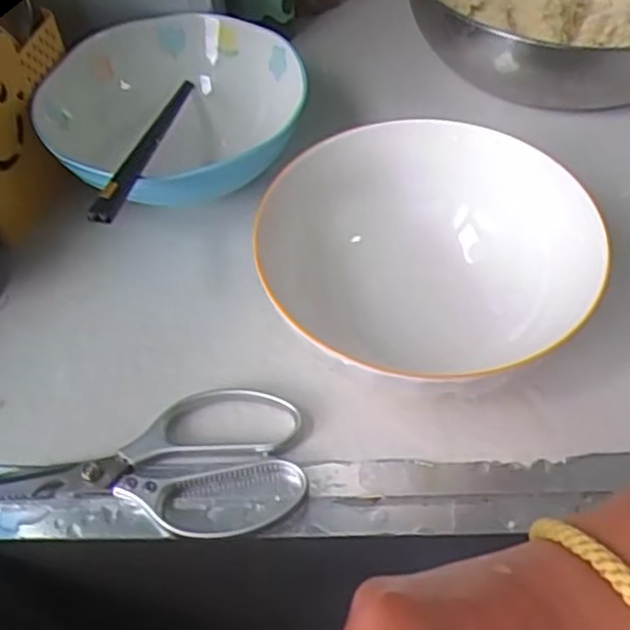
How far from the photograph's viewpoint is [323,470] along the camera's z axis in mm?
428

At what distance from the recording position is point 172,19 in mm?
602

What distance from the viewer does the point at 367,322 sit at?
454 millimetres

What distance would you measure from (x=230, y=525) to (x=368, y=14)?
53.0cm

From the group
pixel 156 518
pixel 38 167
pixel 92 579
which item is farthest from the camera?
pixel 38 167

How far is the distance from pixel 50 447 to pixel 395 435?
21.5 centimetres

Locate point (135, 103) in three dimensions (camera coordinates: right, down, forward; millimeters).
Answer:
(-145, -170, 582)

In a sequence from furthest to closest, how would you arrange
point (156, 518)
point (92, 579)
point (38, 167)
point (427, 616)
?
point (38, 167), point (92, 579), point (156, 518), point (427, 616)

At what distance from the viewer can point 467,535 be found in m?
0.403

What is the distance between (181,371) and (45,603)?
0.729ft

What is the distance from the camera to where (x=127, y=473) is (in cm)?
42.8

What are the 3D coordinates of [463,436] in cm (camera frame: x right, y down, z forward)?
(9.1, 7.4, 43.6)

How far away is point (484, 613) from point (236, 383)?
0.911 ft

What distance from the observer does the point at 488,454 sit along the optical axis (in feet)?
1.411

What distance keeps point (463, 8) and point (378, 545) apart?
0.471 m

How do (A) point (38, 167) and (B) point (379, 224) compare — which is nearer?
(B) point (379, 224)

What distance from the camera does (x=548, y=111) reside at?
2.002 feet

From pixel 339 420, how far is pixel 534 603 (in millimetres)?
246

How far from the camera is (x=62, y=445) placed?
0.451 meters

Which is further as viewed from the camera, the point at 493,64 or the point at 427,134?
the point at 493,64

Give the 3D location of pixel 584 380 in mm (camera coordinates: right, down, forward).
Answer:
(175, 42, 461)

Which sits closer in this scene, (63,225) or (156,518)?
(156,518)

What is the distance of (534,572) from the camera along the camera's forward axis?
8.78 inches
